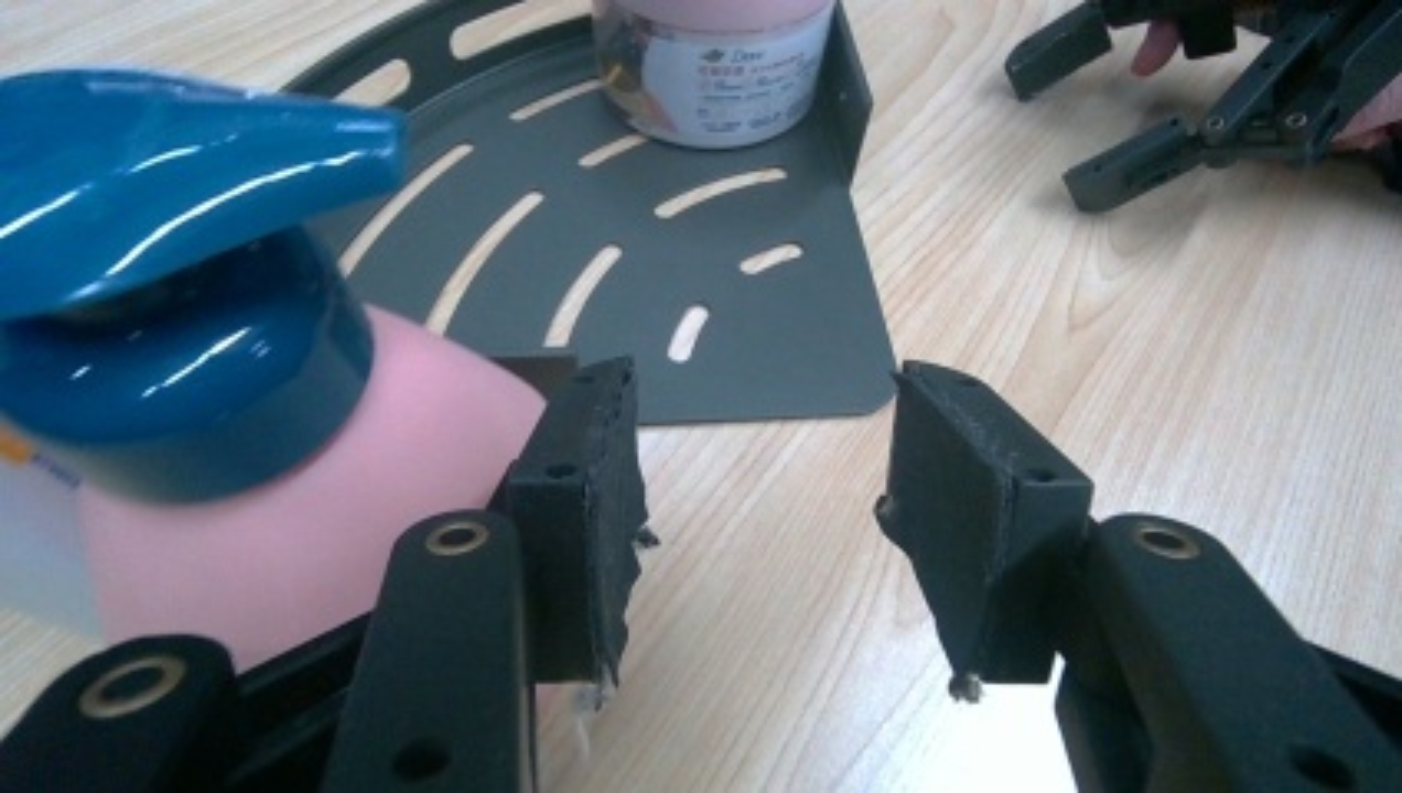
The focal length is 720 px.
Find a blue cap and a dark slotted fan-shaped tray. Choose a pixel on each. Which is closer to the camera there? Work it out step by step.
Blue cap: at (213, 332), depth ~ 7.4 cm
Dark slotted fan-shaped tray: at (745, 315), depth ~ 24.3 cm
Depths: 7.4 < 24.3
Answer: blue cap
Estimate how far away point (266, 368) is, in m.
0.078
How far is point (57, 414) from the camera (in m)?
0.070
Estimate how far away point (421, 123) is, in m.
0.287
